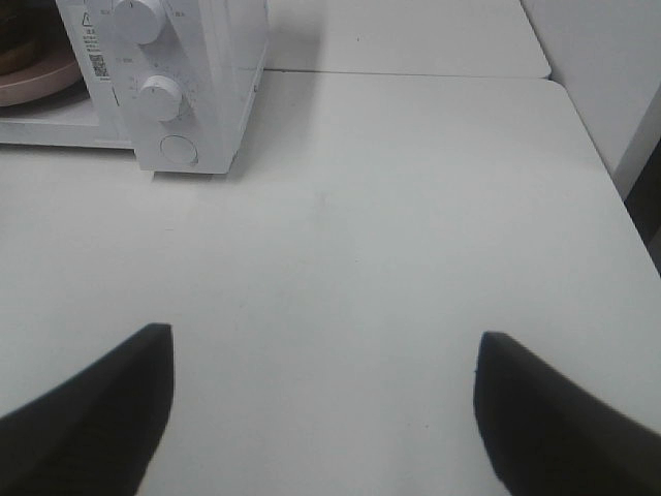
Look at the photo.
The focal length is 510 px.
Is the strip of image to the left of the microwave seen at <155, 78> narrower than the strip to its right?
yes
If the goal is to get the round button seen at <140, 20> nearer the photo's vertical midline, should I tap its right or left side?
left
